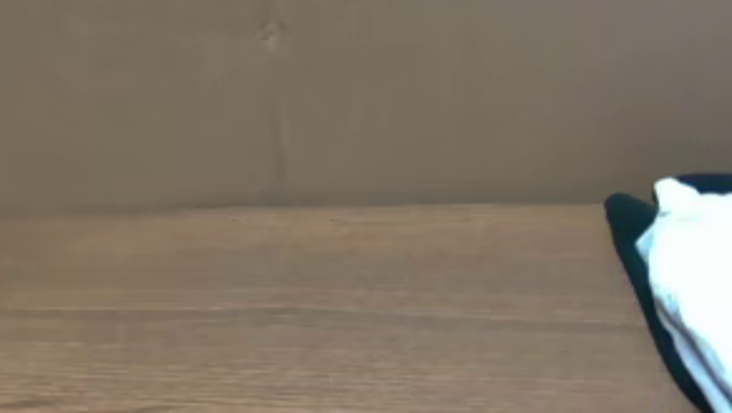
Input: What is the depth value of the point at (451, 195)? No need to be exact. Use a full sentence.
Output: The camera depth at the point at (451, 195) is 25 inches.
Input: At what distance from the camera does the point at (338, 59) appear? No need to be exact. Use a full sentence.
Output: The point at (338, 59) has a depth from the camera of 24 inches.
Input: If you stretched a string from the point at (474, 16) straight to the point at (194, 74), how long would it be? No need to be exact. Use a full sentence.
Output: The point at (474, 16) and the point at (194, 74) sit about 8 inches from each other.
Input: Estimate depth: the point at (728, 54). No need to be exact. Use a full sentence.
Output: The camera sees the point at (728, 54) at a depth of 23 inches.
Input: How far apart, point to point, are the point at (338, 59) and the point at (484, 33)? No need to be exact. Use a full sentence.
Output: The point at (338, 59) and the point at (484, 33) are 4 inches apart.
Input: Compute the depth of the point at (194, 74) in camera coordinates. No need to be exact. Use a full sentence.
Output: From where the picture was taken, the point at (194, 74) is about 24 inches away.
